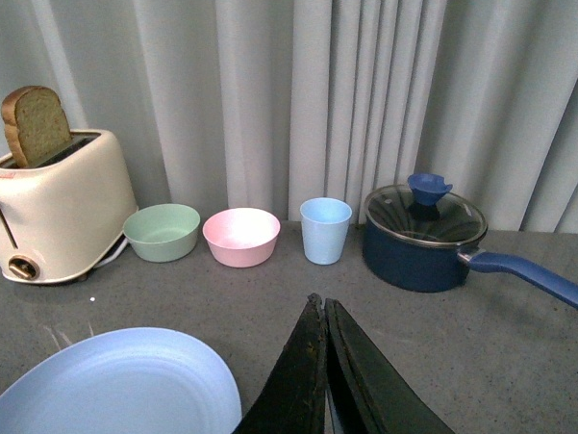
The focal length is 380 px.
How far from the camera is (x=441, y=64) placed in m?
0.563

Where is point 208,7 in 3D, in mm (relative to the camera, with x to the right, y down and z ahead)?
(-116, -302, 552)

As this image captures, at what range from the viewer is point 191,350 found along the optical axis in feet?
1.289

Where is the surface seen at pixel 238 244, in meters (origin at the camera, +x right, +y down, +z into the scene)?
(-0.083, 0.045, 0.619)

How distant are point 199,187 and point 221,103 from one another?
157 millimetres

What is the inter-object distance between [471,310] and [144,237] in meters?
0.497

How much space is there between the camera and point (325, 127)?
595 millimetres

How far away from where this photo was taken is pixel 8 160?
0.513 m

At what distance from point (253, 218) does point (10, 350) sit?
367mm

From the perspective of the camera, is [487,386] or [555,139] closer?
[487,386]

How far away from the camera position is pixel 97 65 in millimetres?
590

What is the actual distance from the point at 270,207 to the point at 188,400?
38.8 cm

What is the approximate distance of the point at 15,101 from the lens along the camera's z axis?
48.1 centimetres

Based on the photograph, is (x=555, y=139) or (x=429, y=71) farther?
(x=555, y=139)

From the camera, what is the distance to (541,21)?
536mm

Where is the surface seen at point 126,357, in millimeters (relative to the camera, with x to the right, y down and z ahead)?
(-174, 150, 401)

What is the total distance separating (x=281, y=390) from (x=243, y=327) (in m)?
0.419

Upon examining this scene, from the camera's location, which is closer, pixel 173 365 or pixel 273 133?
pixel 173 365

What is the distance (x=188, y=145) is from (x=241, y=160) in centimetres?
9.5

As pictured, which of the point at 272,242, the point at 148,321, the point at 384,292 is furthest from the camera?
the point at 272,242

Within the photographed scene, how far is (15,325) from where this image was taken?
466 millimetres

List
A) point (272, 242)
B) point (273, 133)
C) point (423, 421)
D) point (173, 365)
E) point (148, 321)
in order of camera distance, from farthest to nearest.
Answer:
1. point (273, 133)
2. point (272, 242)
3. point (148, 321)
4. point (173, 365)
5. point (423, 421)

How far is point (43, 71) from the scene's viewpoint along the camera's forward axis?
60.9cm
